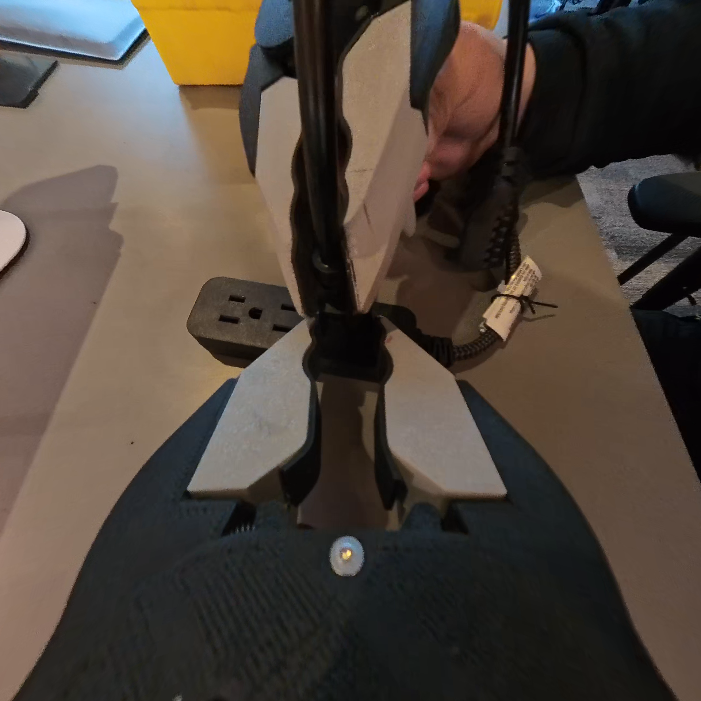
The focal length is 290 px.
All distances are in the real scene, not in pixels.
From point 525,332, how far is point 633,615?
0.456 feet

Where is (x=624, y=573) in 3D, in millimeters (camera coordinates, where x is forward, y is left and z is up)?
(134, -125, -102)

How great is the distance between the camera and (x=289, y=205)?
0.353 ft

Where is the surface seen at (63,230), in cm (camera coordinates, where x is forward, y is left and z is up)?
(20.3, 19.8, 8.3)

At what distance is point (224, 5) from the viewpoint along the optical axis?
0.22 m

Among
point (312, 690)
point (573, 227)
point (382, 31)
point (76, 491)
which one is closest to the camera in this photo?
point (312, 690)

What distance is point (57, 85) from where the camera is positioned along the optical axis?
269 mm

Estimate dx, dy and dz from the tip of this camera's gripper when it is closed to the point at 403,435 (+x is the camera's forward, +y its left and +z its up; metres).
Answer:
(-0.077, -0.014, -0.037)

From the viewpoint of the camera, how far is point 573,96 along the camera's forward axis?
0.620ft

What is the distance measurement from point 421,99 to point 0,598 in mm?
251

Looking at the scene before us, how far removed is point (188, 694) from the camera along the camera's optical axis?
0.04 meters

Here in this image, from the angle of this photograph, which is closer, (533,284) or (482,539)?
(482,539)

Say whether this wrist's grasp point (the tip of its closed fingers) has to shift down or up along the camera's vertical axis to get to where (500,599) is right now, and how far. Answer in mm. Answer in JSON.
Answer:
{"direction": "down", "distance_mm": 53}

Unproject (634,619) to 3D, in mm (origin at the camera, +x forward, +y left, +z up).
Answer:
(128, -123, -117)

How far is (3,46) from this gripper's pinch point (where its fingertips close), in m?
0.46

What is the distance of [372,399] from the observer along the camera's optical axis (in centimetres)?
16.3

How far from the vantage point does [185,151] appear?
9.42 inches

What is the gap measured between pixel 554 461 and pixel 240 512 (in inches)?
6.30

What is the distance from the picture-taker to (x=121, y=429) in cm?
15.3

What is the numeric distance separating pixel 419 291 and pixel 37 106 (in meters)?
0.37

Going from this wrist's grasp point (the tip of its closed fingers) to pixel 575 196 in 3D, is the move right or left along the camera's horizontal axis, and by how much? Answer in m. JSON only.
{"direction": "right", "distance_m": 0.179}

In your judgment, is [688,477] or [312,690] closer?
[312,690]

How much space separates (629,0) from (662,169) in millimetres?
1293

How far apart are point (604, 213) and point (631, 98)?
4.897 feet

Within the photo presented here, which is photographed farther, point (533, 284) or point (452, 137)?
point (533, 284)

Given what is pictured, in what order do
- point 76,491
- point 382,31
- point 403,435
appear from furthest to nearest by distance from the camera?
point 76,491 > point 382,31 > point 403,435

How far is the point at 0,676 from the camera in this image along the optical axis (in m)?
0.11
